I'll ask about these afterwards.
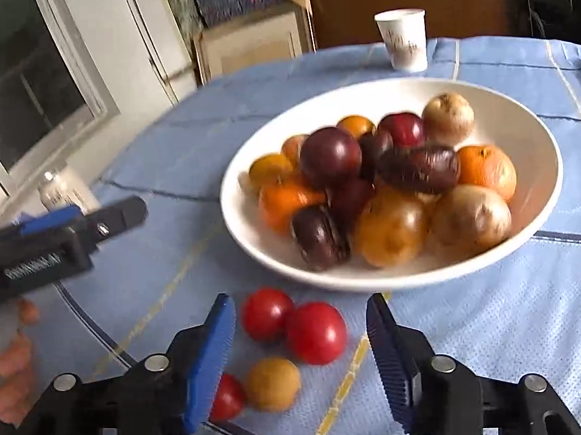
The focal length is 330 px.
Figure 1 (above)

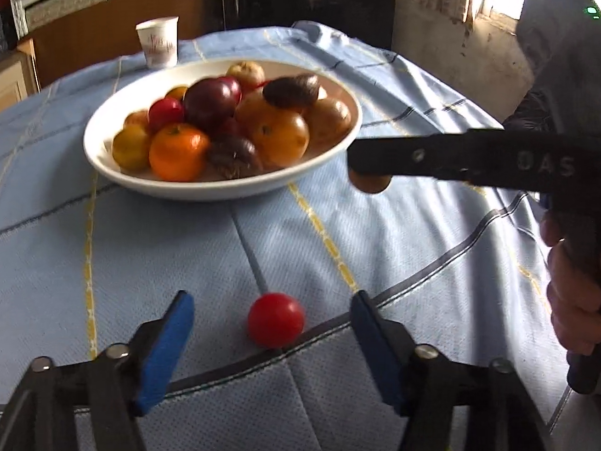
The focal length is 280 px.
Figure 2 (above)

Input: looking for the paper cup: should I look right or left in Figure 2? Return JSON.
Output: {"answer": "left"}
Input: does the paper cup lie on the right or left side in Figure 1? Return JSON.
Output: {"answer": "right"}
